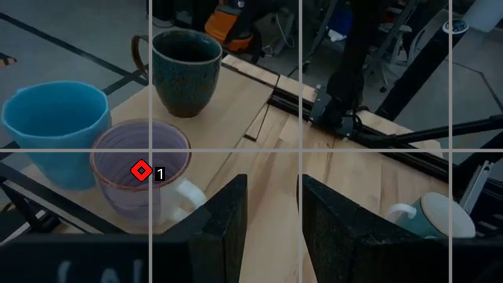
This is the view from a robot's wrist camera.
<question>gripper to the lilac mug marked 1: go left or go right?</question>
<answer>left</answer>
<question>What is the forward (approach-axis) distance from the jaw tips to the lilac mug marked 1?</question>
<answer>approx. 15.6 cm</answer>
